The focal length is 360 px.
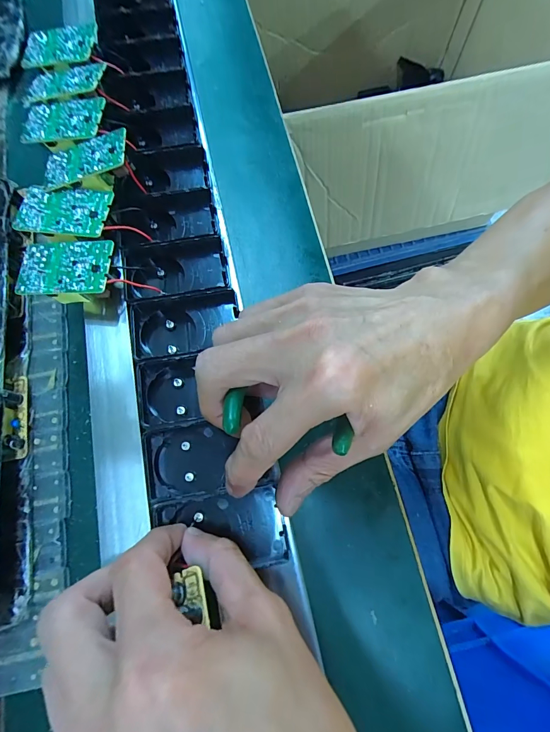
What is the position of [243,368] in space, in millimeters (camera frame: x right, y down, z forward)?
(-15, 1, 170)

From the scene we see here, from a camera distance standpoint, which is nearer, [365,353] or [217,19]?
[365,353]

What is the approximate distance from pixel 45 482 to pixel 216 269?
20.3 centimetres

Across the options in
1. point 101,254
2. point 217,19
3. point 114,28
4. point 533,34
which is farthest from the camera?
point 533,34

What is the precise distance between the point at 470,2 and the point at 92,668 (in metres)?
1.099

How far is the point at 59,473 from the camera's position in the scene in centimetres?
27.1

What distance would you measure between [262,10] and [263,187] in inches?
22.87

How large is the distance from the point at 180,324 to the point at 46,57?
0.257 meters

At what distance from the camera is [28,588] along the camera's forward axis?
0.245m

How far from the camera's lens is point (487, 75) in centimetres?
44.3

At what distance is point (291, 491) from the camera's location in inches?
7.48

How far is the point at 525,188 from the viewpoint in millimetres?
567

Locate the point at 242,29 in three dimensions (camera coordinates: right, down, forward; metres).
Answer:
(-0.039, -0.405, 0.433)

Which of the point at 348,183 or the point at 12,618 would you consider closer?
the point at 12,618

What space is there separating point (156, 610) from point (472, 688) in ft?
1.689

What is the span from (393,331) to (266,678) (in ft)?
0.475

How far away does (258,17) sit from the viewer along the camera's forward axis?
68.0 centimetres

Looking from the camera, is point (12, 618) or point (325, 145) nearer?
point (12, 618)

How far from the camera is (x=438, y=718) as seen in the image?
0.788 feet

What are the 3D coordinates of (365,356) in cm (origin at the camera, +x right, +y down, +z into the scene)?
(3.9, -0.4, 15.7)

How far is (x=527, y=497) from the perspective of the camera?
300mm

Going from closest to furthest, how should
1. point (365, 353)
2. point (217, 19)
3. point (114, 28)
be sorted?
point (365, 353) < point (114, 28) < point (217, 19)

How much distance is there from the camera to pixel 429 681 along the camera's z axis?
0.247 m
